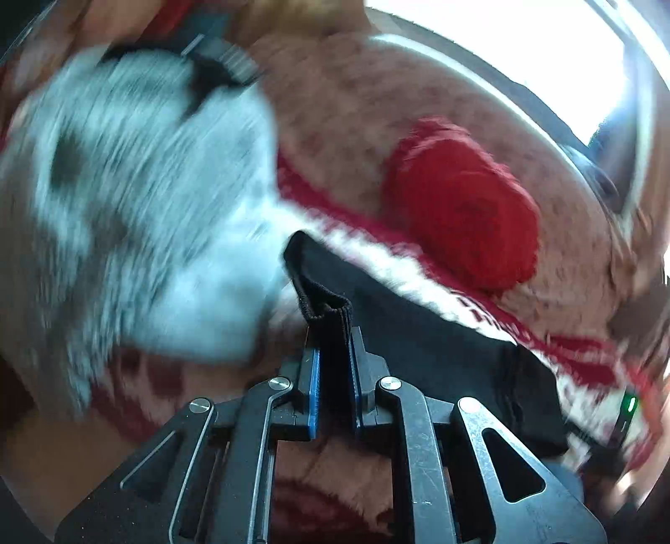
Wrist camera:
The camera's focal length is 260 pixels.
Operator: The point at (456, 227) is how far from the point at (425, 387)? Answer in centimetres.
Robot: 40 centimetres
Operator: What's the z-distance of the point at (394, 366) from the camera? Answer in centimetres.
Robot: 18 centimetres
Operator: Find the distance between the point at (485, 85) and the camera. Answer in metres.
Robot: 0.50 metres
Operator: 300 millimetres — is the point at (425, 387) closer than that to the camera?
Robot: yes
